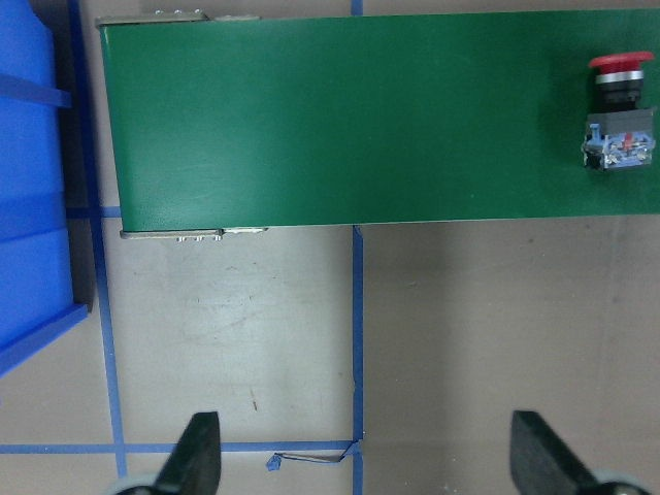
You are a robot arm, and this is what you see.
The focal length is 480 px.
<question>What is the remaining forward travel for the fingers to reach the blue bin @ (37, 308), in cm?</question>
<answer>About 22.4 cm, forward only.</answer>
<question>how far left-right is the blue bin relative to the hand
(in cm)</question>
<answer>My estimate is 25.3 cm to the left.</answer>
